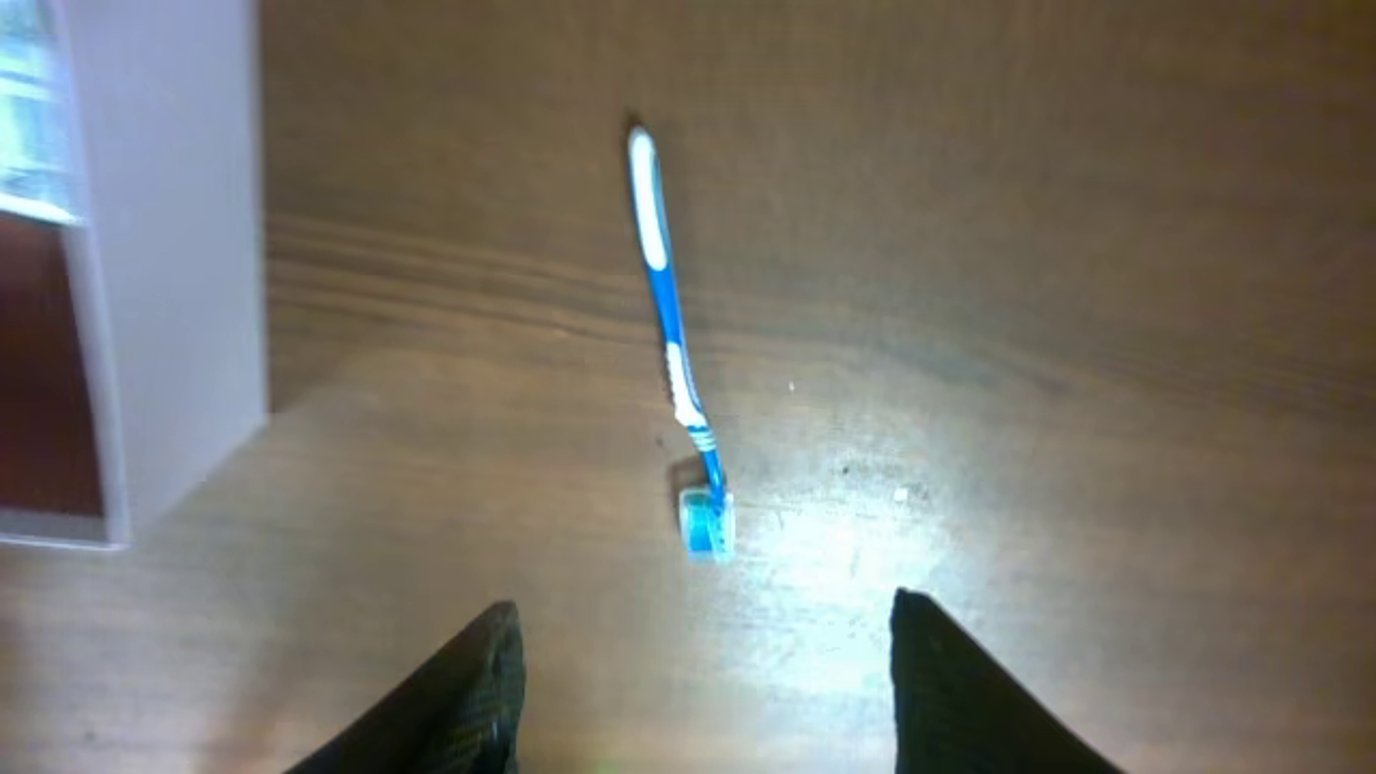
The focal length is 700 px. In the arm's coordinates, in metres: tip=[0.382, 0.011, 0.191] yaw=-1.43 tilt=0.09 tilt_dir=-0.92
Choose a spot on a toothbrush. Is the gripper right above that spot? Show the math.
Toothbrush: pixel (704, 502)
Where the gripper would land: (646, 285)
Offset right in the picture ~ 0.024 m
Offset up in the picture ~ -0.099 m
Picture right, in the arm's axes = (cos(yaw), sin(yaw)) = (cos(-1.43), sin(-1.43)) = (0.140, -0.990)
Picture up, in the arm's axes = (-sin(yaw), cos(yaw)) = (0.990, 0.140)
Move = offset right * picture right + offset up * picture up = 0.024 * (0.140, -0.990) + (-0.099) * (0.990, 0.140) = (-0.095, -0.038) m
Goal = tip + move = (0.382, 0.011) + (-0.095, -0.038) = (0.287, -0.027) m
Length of the move = sqrt((-0.095)**2 + (-0.038)**2) = 0.102 m
Lined up (within 0.02 m)? 0.102 >= 0.02, so no
